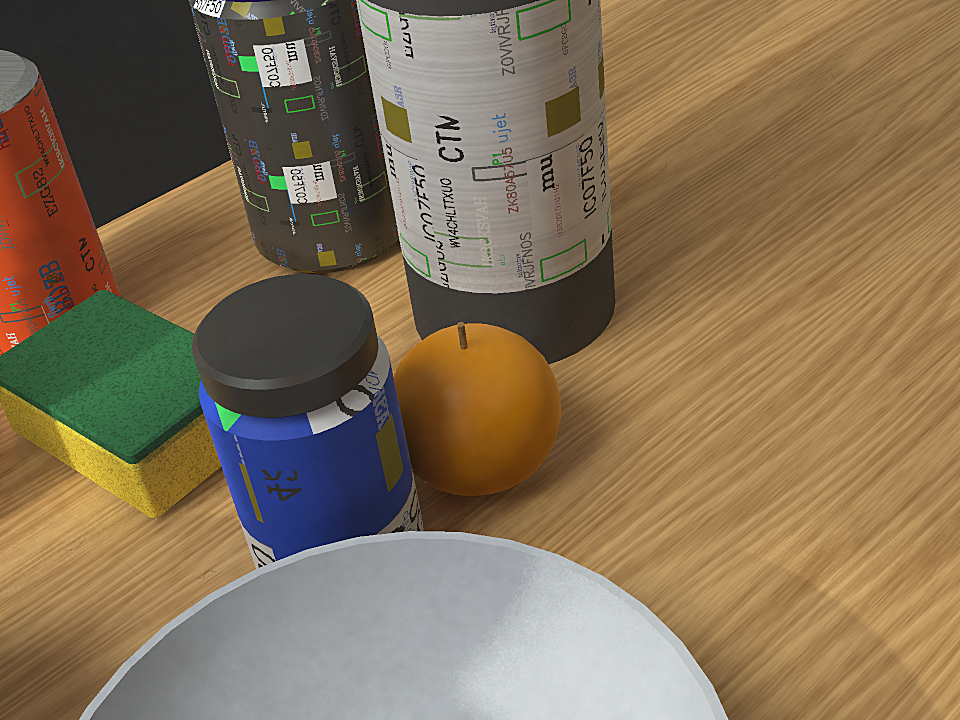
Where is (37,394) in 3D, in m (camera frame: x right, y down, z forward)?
(-0.169, 0.013, 0.479)

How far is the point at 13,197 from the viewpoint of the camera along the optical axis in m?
0.50

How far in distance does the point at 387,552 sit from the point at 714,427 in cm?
15.1

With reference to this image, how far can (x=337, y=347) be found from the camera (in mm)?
371

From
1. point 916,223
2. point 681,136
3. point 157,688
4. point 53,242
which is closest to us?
point 157,688

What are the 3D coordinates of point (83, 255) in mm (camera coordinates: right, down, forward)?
(-170, -45, 538)

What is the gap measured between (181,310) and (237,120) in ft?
0.31

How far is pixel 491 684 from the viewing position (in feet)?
1.25

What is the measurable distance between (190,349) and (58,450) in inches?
2.59

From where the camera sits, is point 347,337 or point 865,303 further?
point 865,303

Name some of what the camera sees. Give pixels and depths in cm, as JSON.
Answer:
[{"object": "sponge", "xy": [113, 400], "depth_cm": 47.2}]

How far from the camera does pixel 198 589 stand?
0.44 meters

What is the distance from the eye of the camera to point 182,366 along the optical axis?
0.48m

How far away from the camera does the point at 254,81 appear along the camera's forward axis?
1.691 feet

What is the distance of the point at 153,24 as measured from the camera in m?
2.34

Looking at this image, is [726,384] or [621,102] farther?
[621,102]

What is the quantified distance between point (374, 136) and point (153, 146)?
1519mm

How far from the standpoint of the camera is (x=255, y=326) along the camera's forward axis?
383mm
